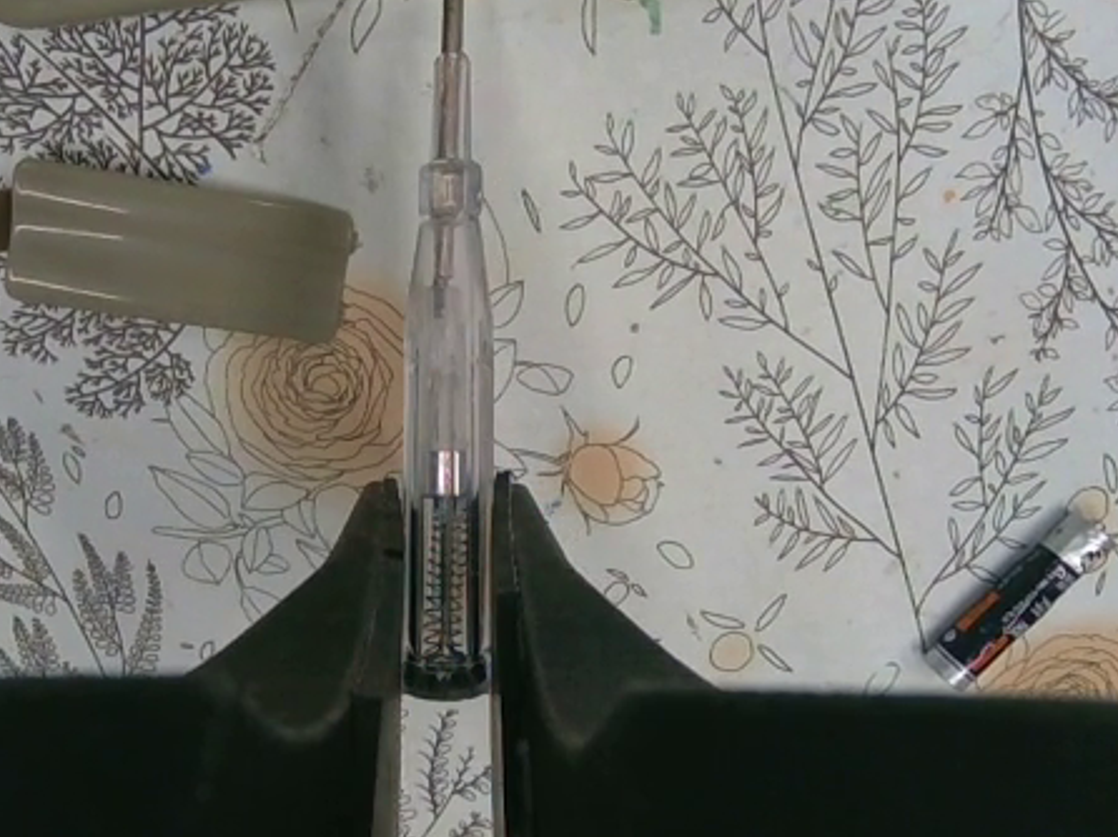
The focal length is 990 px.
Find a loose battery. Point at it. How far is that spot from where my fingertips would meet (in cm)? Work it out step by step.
Where the fingertips would meet: at (455, 506), depth ≈ 14.9 cm
Loose battery: at (1023, 602), depth ≈ 19.1 cm
Ahead = object depth − fingertip depth = 19.1 − 14.9 = 4.2 cm
Right of the fingertips ≈ 11.1 cm
Down from the fingertips ≈ 2.4 cm
Total distance = √(ahead² + right² + down²) = √(4.2² + 11.1² + 2.4²) = 12.1 cm
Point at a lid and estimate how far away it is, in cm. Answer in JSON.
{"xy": [179, 251], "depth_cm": 16.5}
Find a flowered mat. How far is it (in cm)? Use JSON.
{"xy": [866, 219], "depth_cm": 17.8}
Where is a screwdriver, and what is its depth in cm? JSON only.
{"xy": [444, 306], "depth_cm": 13.1}
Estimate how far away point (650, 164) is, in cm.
17.3
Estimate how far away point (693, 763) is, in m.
0.04
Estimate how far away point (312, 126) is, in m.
0.17
